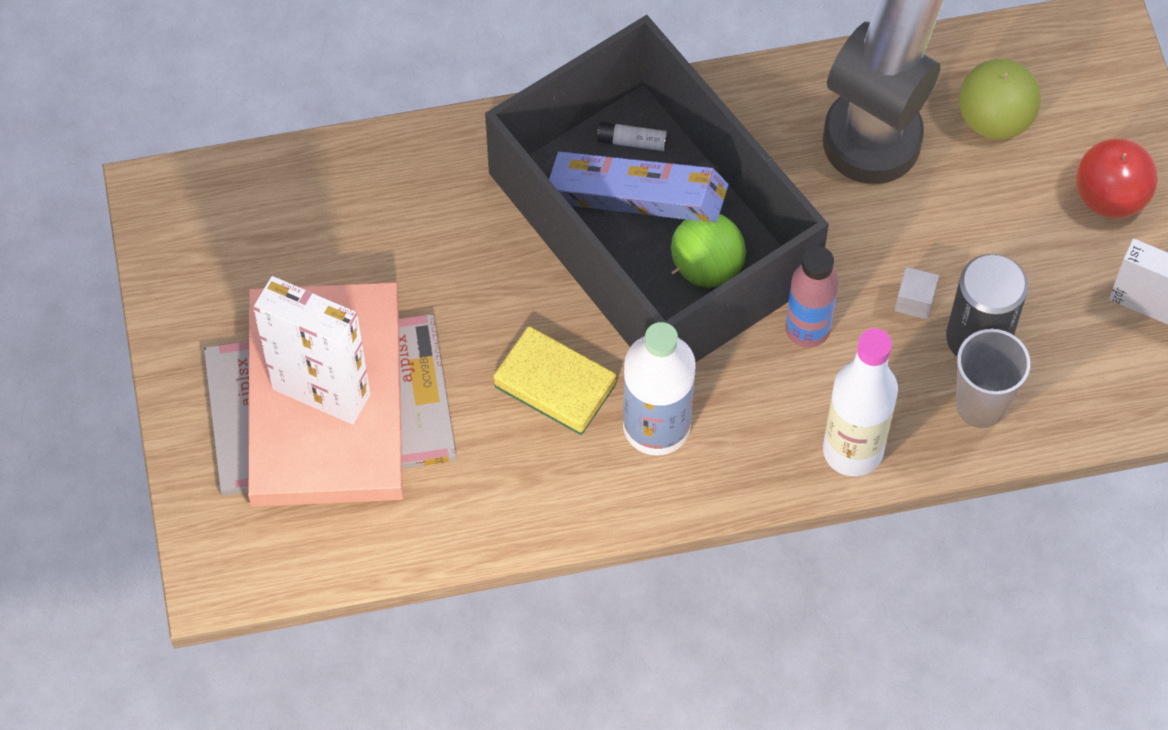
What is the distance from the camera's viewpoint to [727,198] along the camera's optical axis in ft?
9.291

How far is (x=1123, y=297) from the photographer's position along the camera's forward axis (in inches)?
108.88

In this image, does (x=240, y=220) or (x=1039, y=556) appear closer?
(x=240, y=220)

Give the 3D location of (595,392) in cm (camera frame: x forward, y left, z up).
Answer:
(271.0, -1.1, -2.7)

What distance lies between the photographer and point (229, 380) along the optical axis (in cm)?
273.0

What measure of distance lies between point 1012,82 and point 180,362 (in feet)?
2.918

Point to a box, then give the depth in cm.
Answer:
[639, 186], 273.8 cm

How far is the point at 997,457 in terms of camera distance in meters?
2.706

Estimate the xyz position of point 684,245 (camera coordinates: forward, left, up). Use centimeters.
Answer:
(273.4, -10.0, 11.8)

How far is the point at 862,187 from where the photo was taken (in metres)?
2.841

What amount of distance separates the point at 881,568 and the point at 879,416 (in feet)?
2.956

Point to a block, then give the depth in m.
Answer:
[916, 293], 2.748 m

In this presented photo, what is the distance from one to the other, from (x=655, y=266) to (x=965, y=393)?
35.1 cm

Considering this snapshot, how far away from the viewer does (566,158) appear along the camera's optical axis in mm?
2791

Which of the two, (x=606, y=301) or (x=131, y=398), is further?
(x=131, y=398)

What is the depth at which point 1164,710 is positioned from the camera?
132.57 inches

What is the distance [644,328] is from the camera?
8.802 feet

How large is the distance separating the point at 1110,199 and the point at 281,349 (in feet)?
2.782

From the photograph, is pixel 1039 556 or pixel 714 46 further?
pixel 714 46
